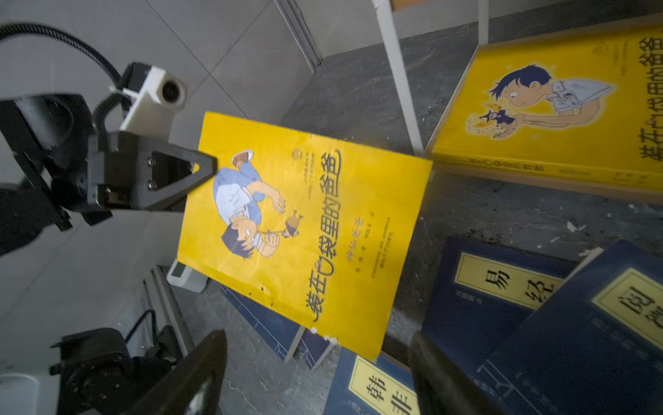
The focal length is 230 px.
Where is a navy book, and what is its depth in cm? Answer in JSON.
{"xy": [581, 359], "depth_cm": 15.4}
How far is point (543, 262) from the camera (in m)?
0.201
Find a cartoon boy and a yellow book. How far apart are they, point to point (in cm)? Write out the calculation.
Cartoon boy: pixel (240, 189), depth ≈ 21.6 cm
Yellow book: pixel (298, 228), depth ≈ 19.6 cm
Difference in the image plane ≈ 6.4 cm
Depth difference = 21.6 − 19.6 = 2.0 cm
Distance = √(difference in the image plane² + depth difference²) = √(6.4² + 2.0²) = 6.7 cm
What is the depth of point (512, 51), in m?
0.268
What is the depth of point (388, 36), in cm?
17.7
